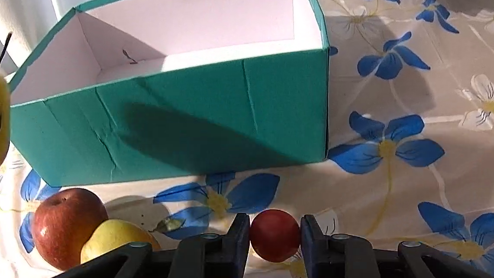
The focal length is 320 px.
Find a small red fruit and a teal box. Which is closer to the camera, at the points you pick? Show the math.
Small red fruit: pixel (275, 235), depth ≈ 12.1 cm
Teal box: pixel (203, 72), depth ≈ 19.4 cm
Compare the depths: 12.1 < 19.4
Closer to the camera: small red fruit
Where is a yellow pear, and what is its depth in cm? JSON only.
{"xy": [114, 233], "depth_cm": 17.9}
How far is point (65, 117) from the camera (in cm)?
20.7
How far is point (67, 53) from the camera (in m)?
0.324
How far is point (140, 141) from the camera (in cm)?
23.3
